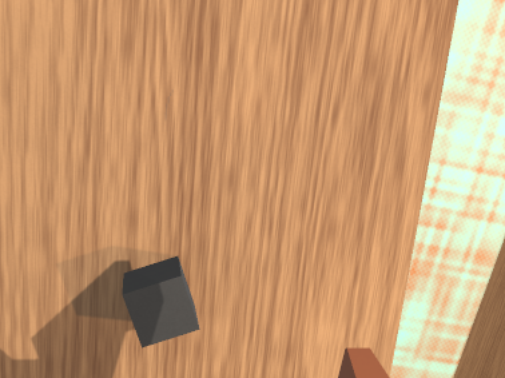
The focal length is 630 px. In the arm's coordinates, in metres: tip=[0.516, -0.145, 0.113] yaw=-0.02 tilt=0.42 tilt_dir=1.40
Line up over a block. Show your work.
Block: at (159, 302)
Where the gripper would land: (138, 220)
Offset right in the picture ≈ 0.006 m
Offset up in the picture ≈ -0.023 m
Picture right, in the arm's axes = (cos(yaw), sin(yaw)) = (cos(-0.02), sin(-0.02)) = (1.000, -0.020)
Picture up, in the arm's axes = (-sin(yaw), cos(yaw)) = (0.020, 1.000)
Move = offset right × picture right + offset up × picture up = 0.006 × (1.000, -0.020) + (-0.023) × (0.020, 1.000) = (0.006, -0.023) m
Goal = tip + move = (0.516, -0.145) + (0.006, -0.023) = (0.522, -0.168) m
Length of the move = √(0.006² + (-0.023)²) = 0.024 m
Lined up before moving (within 0.02 m)? 0.024 ≥ 0.02, so no
